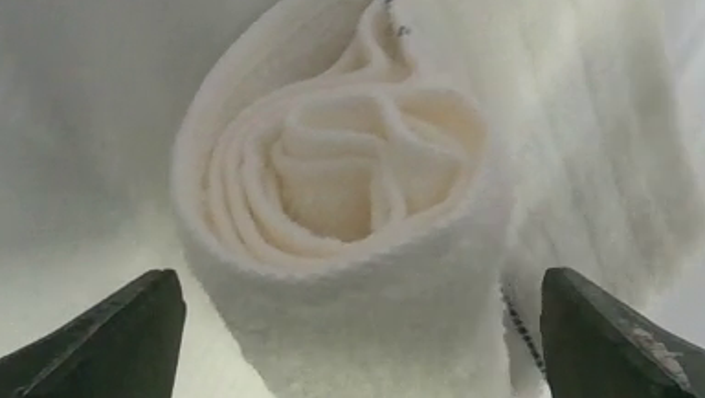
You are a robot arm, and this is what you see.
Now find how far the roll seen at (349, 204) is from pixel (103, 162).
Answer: approx. 0.046 metres
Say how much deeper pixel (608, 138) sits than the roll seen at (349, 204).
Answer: approx. 0.097 metres
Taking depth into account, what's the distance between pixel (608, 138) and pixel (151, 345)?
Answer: approx. 0.162 metres
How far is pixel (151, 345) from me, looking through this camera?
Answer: approx. 0.128 metres
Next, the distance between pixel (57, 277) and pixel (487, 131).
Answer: approx. 0.086 metres
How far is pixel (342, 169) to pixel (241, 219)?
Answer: approx. 0.020 metres
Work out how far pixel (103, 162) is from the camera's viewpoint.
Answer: approx. 0.146 metres
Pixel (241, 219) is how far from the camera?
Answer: approx. 0.135 metres
